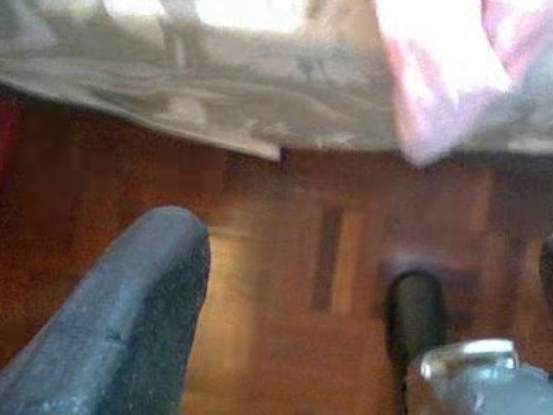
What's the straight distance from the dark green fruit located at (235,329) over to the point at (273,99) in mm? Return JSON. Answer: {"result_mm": null}
